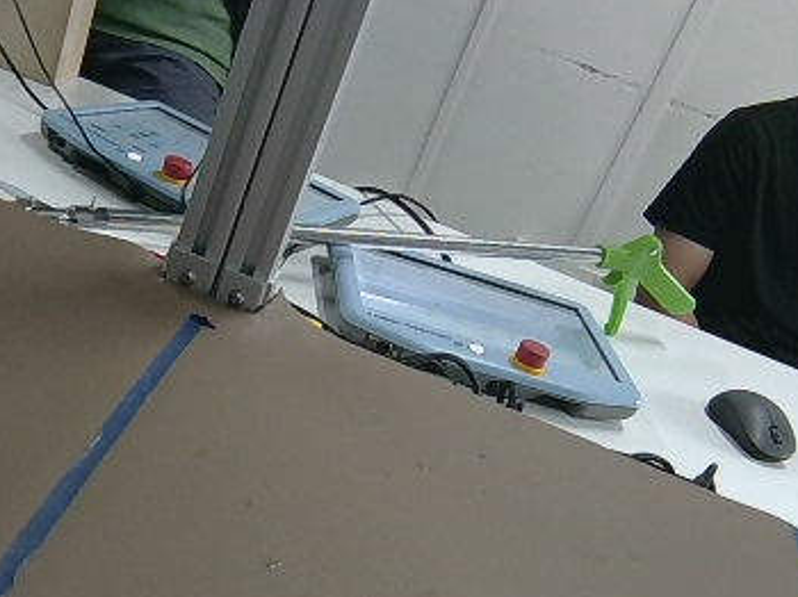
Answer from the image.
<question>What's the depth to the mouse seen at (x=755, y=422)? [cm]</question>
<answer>Looks like 104.8 centimetres.</answer>
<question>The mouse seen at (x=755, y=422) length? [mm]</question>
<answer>Around 90 millimetres long.</answer>
